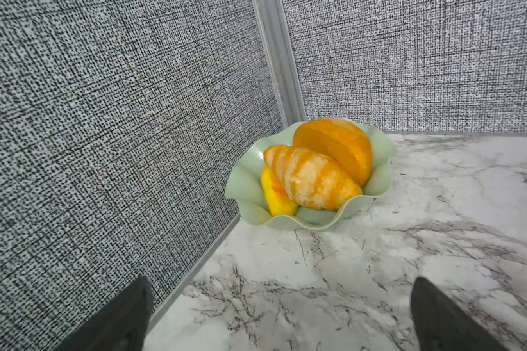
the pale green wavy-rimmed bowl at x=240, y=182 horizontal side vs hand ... left
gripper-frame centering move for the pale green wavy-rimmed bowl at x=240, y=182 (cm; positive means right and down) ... [-4, 11]
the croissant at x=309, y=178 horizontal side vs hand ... right
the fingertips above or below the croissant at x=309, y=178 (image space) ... below
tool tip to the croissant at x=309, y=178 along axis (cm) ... 18
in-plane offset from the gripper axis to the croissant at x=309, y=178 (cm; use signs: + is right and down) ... [4, 8]
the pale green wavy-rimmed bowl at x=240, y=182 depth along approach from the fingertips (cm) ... 22
